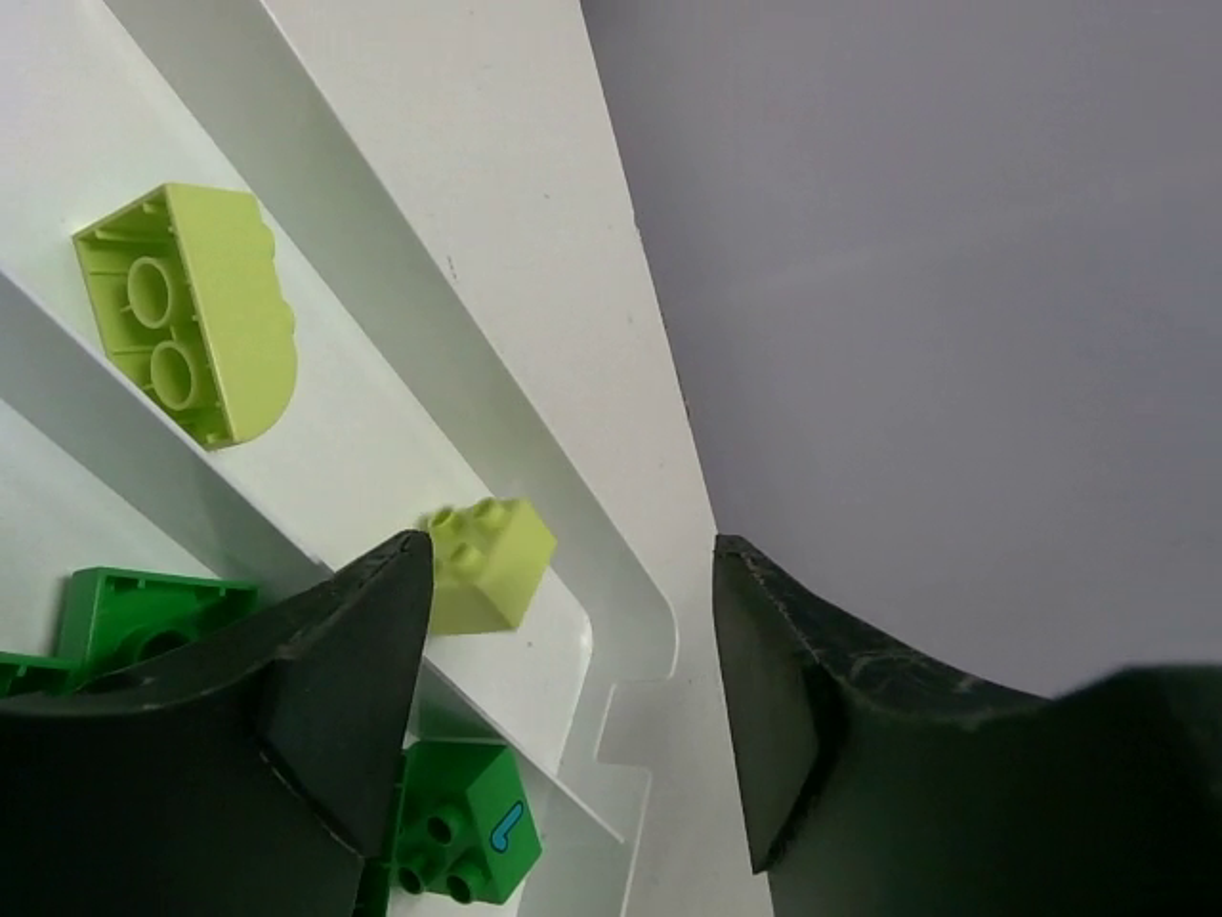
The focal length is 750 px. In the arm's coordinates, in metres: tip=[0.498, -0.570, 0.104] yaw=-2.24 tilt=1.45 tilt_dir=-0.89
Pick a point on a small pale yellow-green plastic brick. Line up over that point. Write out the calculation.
Small pale yellow-green plastic brick: pixel (493, 545)
Going straight down, the gripper lands at: (315, 595)
Offset right in the image: about 0.028 m
Offset up in the image: about 0.016 m
Image right, in the arm's axes = (cos(yaw), sin(yaw)) = (cos(-2.24), sin(-2.24)) = (-0.620, -0.784)
Image up, in the arm's axes = (-sin(yaw), cos(yaw)) = (0.784, -0.620)
Move = offset right * image right + offset up * image up = 0.028 * (-0.620, -0.784) + 0.016 * (0.784, -0.620) = (-0.005, -0.032) m
Goal = tip + move = (0.498, -0.570) + (-0.005, -0.032) = (0.493, -0.602) m
Distance to move = sqrt((-0.005)^2 + (-0.032)^2) = 0.032 m
Already lined up (within 0.02 m)? 0.032 >= 0.02, so no
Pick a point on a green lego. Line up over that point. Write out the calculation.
Green lego: pixel (193, 314)
Going straight down, the gripper lands at: (315, 595)
Offset right in the image: about -0.060 m
Offset up in the image: about 0.035 m
Image right, in the arm's axes = (cos(yaw), sin(yaw)) = (cos(-2.24), sin(-2.24)) = (-0.620, -0.784)
Image up, in the arm's axes = (-sin(yaw), cos(yaw)) = (0.784, -0.620)
Move = offset right * image right + offset up * image up = -0.060 * (-0.620, -0.784) + 0.035 * (0.784, -0.620) = (0.065, 0.025) m
Goal = tip + move = (0.498, -0.570) + (0.065, 0.025) = (0.563, -0.545) m
Distance to move = sqrt(0.065^2 + 0.025^2) = 0.070 m
Already lined up (within 0.02 m)? 0.070 >= 0.02, so no
